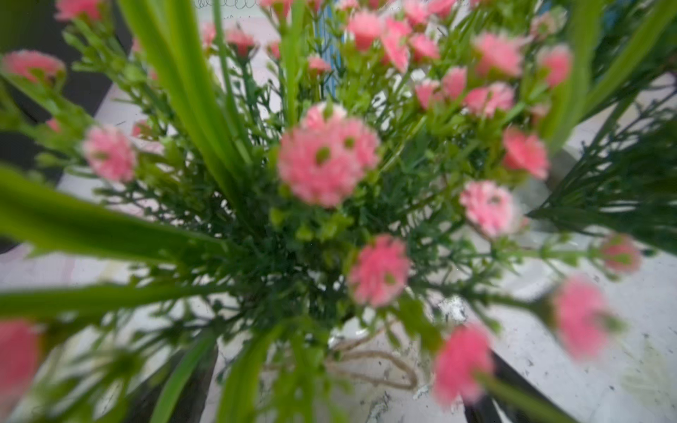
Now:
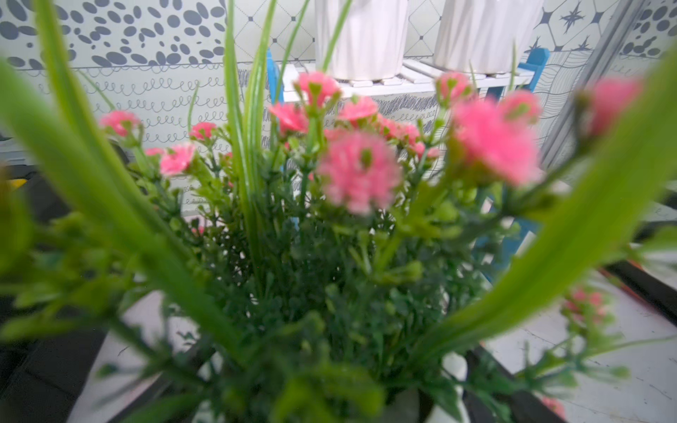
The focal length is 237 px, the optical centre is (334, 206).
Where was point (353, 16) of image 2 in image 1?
out of view
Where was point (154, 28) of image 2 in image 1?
out of view
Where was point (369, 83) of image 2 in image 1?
out of view
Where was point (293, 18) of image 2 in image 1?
out of view
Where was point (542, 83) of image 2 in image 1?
out of view
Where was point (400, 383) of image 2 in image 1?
moved
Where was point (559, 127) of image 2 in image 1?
out of view
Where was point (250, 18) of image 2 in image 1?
out of view
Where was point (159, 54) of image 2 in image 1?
out of view
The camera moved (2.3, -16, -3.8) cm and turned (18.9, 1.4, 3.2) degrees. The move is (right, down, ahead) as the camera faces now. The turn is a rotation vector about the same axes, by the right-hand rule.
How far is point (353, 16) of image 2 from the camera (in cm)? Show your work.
Same point in image 1: out of view, so can't triangulate
Estimated depth ≈ 19.3 cm
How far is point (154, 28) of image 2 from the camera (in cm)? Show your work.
Same point in image 1: out of view, so can't triangulate
Estimated depth ≈ 36.4 cm
